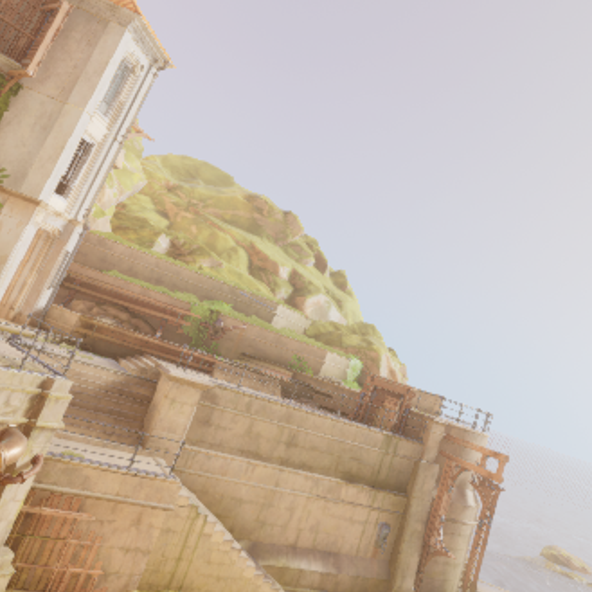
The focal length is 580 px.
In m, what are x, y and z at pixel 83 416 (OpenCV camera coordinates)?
(-6.22, 3.50, 19.60)

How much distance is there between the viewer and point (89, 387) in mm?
20529

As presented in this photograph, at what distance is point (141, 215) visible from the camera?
124 feet

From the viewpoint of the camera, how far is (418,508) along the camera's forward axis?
80.0ft

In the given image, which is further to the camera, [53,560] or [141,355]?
[141,355]

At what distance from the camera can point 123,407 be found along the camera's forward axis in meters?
20.6

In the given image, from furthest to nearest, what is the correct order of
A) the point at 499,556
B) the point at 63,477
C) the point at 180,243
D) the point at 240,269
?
the point at 499,556
the point at 240,269
the point at 180,243
the point at 63,477

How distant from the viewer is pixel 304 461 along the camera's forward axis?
893 inches

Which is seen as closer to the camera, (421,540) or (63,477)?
(63,477)

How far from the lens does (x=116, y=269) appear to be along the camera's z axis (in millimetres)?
28929

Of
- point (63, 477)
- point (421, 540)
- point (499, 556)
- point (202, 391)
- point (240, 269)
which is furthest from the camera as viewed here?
point (499, 556)

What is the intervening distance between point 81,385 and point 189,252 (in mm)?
14593

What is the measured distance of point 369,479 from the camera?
23.9 meters

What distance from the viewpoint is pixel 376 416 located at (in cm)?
2538

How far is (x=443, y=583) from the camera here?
25.2 meters

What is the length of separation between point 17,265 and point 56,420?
960 cm

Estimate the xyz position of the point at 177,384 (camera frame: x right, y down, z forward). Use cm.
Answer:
(-358, 267, 1989)

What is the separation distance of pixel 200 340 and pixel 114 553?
12.2m

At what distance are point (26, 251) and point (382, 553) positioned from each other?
58.5ft

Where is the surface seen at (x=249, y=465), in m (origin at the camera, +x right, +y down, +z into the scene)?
(-1.40, 5.75, 21.58)

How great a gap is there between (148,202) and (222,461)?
2303cm

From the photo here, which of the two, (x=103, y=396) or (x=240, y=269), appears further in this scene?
(x=240, y=269)

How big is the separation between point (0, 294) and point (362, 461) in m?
14.8
